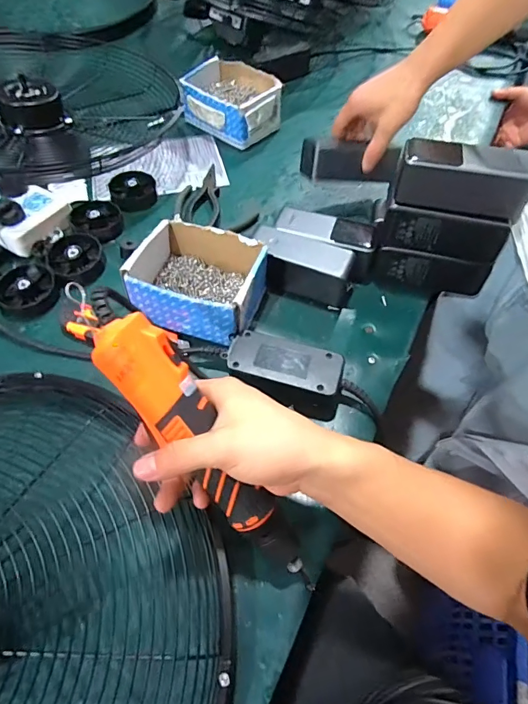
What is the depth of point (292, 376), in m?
0.431
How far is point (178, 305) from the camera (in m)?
0.446
